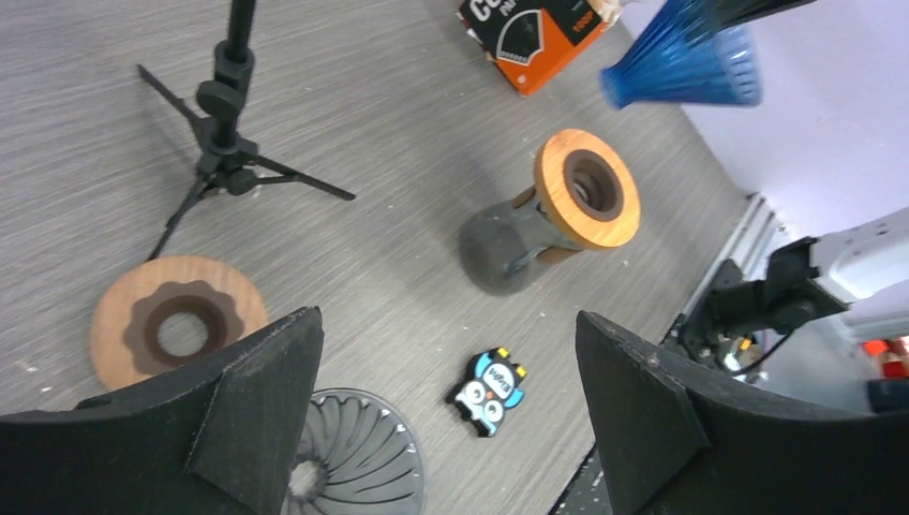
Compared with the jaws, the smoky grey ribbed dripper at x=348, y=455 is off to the left.
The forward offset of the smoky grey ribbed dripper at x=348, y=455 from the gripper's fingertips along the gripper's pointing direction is 1.5 cm.
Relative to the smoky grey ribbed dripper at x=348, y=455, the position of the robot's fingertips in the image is higher.
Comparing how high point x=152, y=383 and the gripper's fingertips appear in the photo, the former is lower.
